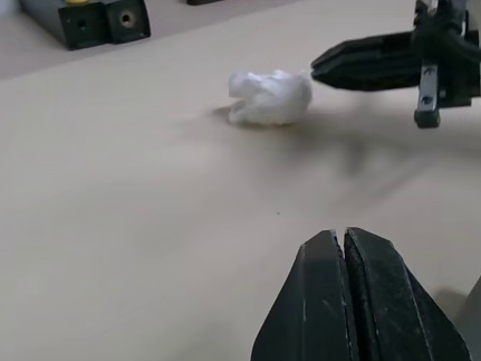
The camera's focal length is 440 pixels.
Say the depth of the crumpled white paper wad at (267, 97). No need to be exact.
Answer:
Approx. 292 millimeters
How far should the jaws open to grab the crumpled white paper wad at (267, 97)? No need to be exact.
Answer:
Approx. 36 millimeters
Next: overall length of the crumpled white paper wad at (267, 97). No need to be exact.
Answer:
Approx. 54 millimeters
